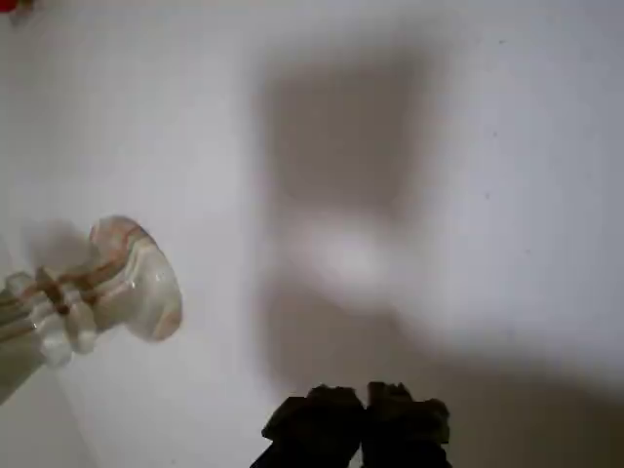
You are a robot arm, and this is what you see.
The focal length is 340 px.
### Let me know the depth of point (289, 45).
7.1 cm.

### For this image, is the camera closer to point (235, 335) or not, when compared with point (382, 125)?
No.

### camera to point (235, 150) distance pls
8.9 cm.

